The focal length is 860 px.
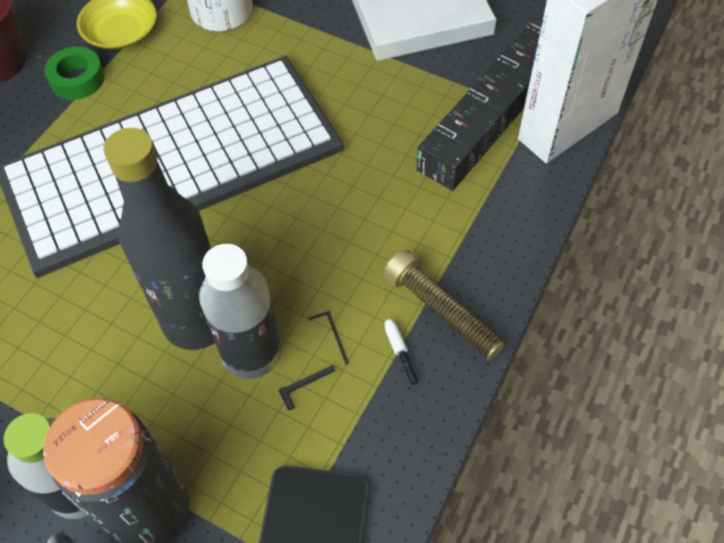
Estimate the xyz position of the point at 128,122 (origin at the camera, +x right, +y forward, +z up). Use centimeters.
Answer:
(-22.3, 82.5, 14.2)

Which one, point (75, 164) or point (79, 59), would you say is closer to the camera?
point (75, 164)

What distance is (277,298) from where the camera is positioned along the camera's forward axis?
0.744 meters

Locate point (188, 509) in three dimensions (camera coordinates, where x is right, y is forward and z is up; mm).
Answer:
(-130, 645, -178)

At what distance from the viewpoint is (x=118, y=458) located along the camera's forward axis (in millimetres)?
514

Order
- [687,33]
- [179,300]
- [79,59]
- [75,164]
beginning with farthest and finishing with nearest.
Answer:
[687,33] > [79,59] > [75,164] > [179,300]

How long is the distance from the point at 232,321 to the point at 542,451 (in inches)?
38.26

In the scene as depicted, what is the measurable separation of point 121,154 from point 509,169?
0.399 m

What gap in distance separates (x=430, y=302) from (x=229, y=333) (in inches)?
6.95

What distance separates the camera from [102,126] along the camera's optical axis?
0.828 m

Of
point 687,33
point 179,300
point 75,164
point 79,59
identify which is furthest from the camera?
point 687,33

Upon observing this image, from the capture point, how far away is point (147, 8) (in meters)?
0.910

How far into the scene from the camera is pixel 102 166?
2.621 ft

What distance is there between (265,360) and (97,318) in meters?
0.160

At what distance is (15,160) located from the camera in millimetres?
809

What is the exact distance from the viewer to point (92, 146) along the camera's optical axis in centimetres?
81.1

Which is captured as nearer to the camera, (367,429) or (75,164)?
(367,429)

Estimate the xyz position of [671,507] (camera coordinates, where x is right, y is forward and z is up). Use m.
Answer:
(0.506, 1.412, -0.386)

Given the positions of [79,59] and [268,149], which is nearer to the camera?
[268,149]

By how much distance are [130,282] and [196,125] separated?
171mm

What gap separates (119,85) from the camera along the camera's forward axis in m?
0.873

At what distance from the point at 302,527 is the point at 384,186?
12.68 inches

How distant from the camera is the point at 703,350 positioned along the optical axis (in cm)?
155.4
